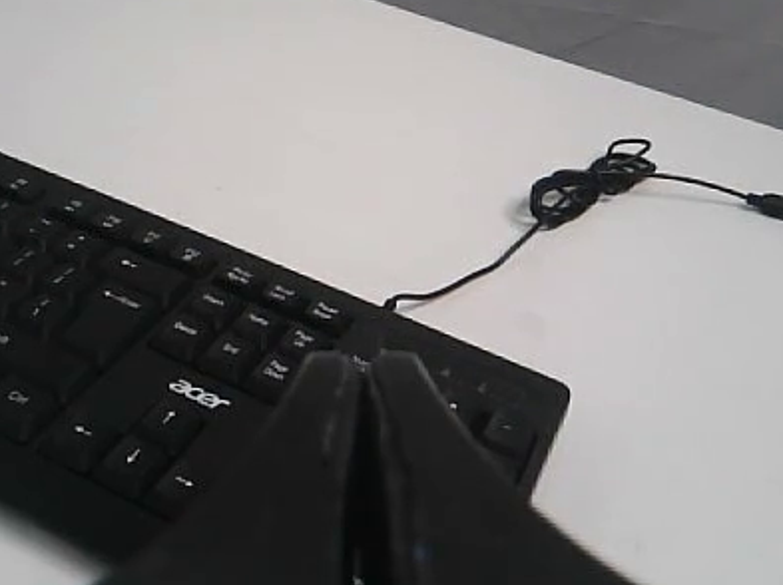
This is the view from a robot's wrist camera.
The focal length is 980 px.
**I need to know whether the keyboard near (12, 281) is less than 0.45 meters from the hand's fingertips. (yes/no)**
Yes

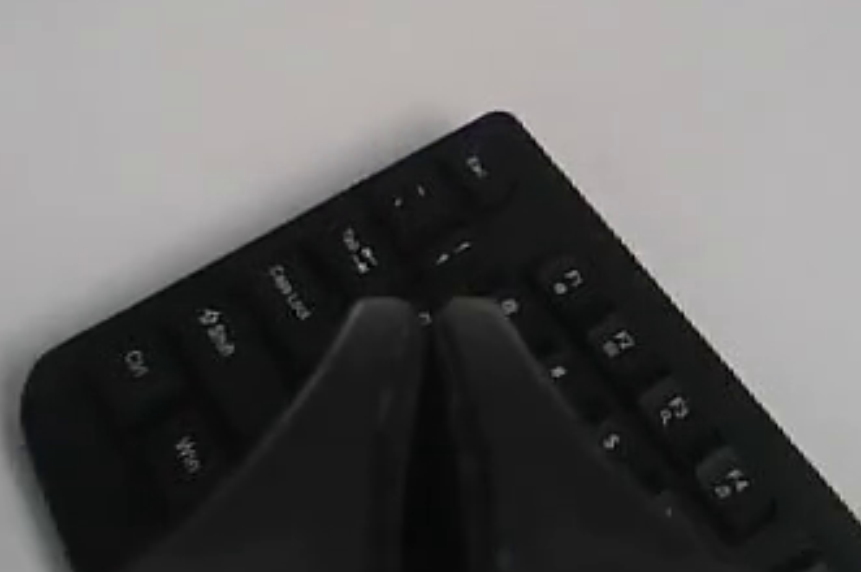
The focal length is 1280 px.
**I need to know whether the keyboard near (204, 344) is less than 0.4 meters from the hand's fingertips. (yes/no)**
Yes

